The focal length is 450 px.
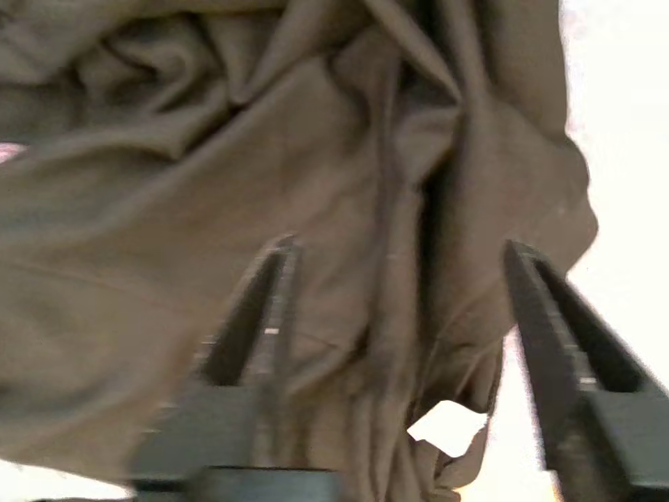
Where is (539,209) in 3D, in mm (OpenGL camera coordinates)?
(73, 15, -153)

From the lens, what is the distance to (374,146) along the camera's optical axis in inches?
6.37

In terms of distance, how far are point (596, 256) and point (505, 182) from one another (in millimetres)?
60

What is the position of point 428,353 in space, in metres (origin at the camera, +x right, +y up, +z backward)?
(0.036, -0.038, -0.165)

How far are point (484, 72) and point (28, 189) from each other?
167 millimetres

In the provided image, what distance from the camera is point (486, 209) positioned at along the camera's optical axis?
147mm

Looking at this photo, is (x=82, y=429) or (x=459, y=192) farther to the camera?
(x=82, y=429)

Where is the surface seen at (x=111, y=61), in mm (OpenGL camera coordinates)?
(-77, 66, -160)

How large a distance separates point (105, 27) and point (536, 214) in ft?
0.527

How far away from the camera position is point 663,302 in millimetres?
175

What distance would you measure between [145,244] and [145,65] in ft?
0.208

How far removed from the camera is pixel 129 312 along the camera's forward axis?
0.181m

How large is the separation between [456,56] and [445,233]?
0.193 feet

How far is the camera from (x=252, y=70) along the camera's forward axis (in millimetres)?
158

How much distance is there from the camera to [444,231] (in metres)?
0.153

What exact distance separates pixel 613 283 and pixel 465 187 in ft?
0.271

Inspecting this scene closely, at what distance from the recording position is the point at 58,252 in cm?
17.1

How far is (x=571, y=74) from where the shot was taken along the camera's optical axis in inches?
6.20

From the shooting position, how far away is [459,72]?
146 millimetres
